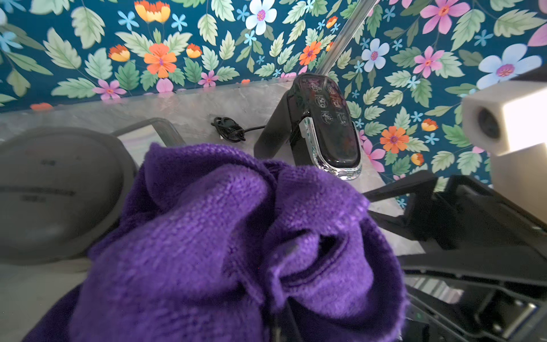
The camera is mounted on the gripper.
<question>How far does the camera sit from the spot at column 328, row 44?
(A) 693 mm
(B) 1393 mm</question>
<answer>(A)</answer>
<question>How far does the camera sit from the spot at column 273, row 140?
(A) 407 mm
(B) 765 mm</question>
<answer>(A)</answer>
<question>How far does the camera sit from the spot at column 280, row 324?
(A) 19 mm
(B) 62 mm
(C) 11 mm
(D) 34 mm</question>
<answer>(B)</answer>
<question>How far does the camera sit from the spot at column 319, row 129?
(A) 304 mm
(B) 212 mm</question>
<answer>(A)</answer>
